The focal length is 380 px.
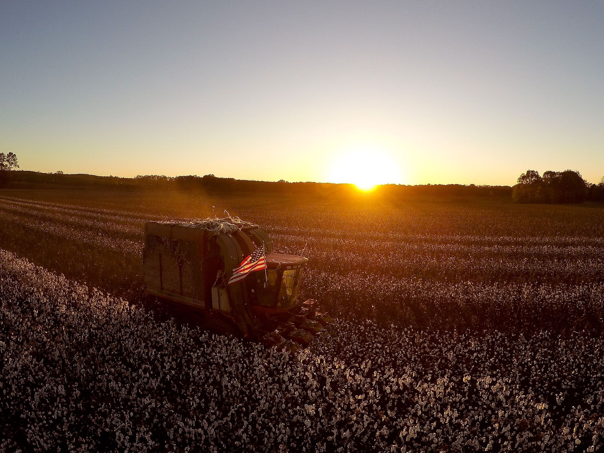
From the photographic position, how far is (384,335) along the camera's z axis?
830 centimetres

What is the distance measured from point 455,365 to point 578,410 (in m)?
1.91

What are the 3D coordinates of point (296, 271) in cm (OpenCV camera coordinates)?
(-13, 103, 846)

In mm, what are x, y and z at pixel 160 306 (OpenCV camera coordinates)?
(-3688, 2085, 9805)

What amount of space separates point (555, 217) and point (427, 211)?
42.3 ft

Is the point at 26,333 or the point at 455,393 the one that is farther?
the point at 26,333

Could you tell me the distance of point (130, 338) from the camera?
746cm

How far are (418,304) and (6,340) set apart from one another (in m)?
9.60

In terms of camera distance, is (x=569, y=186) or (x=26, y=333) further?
(x=569, y=186)

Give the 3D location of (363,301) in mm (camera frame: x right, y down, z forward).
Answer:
(1748, 2116, 10604)

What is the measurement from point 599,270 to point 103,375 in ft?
57.2

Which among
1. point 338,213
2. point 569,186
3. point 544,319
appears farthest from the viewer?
point 569,186

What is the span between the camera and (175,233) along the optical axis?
8499 mm

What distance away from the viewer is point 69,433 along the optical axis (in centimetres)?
495

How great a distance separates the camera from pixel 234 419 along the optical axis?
5470mm

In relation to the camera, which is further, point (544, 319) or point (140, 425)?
point (544, 319)

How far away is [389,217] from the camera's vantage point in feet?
119

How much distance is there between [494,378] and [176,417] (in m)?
5.28

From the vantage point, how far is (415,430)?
5.06 m

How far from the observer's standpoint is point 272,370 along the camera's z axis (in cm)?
676

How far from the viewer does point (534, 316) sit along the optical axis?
9727mm

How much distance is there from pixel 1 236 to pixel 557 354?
24841mm

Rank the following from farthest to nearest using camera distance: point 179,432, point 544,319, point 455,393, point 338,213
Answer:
point 338,213 > point 544,319 > point 455,393 > point 179,432
